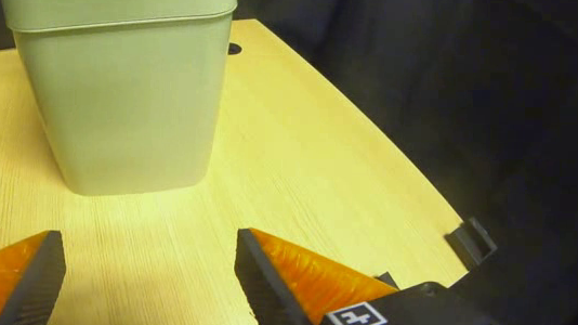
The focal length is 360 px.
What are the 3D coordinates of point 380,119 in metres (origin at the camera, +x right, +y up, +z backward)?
(0.257, 0.116, -0.935)

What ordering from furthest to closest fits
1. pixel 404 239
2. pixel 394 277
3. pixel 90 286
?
pixel 404 239 → pixel 394 277 → pixel 90 286

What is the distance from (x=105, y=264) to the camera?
1.055 feet

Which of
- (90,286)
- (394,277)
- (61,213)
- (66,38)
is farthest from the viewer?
(394,277)

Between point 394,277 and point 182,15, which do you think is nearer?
point 182,15

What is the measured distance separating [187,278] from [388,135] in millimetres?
737

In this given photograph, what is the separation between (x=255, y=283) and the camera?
132 millimetres

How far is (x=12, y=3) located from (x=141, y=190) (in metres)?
0.285

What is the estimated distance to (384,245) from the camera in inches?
17.01

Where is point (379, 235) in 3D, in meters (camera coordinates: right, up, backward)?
(0.125, -0.109, -0.440)

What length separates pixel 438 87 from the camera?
78.5 cm

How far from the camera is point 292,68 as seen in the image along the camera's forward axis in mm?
664

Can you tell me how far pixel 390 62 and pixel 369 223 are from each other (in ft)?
1.775

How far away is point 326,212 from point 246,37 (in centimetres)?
47.8

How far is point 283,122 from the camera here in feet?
1.801

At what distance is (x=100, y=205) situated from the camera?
36.8cm

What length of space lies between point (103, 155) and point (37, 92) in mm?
107

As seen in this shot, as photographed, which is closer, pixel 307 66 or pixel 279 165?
pixel 279 165

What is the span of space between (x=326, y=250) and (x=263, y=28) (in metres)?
0.590

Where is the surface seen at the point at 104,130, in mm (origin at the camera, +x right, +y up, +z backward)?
(-173, 31, -295)

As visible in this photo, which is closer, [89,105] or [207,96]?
[89,105]

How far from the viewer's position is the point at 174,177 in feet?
1.292

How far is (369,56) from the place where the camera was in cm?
85.4
